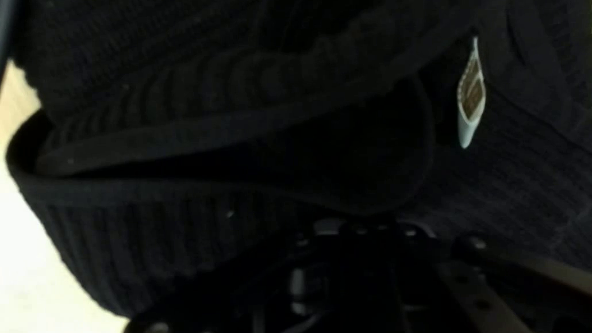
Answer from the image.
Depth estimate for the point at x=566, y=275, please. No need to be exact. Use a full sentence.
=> From the lens, the point at x=566, y=275 is about 108 millimeters away.
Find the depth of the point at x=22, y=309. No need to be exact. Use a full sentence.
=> The distance between the lens and the point at x=22, y=309 is 180 millimeters.
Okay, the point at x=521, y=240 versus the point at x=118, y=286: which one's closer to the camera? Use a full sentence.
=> Comparing the point at x=521, y=240 with the point at x=118, y=286, the nearer to the camera is the point at x=118, y=286.
